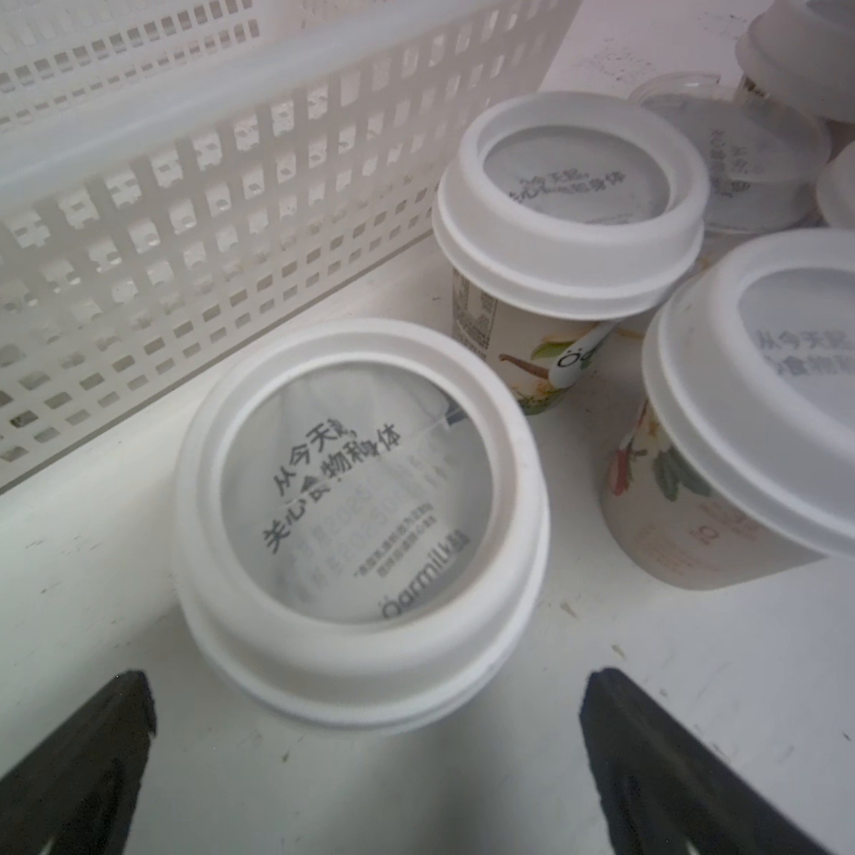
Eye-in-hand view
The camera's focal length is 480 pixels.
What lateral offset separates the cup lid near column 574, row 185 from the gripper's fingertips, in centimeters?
The lateral move that lines the hand up with the cup lid near column 574, row 185 is 5.9 cm to the right.

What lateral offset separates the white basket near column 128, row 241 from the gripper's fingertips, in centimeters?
The lateral move that lines the hand up with the white basket near column 128, row 241 is 6.0 cm to the left.

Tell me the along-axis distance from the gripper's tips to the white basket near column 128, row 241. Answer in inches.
Looking down the gripper's axis, the fingertips are behind the white basket near column 128, row 241 by 2.5 in.

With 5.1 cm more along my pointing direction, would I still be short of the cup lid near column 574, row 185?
Yes

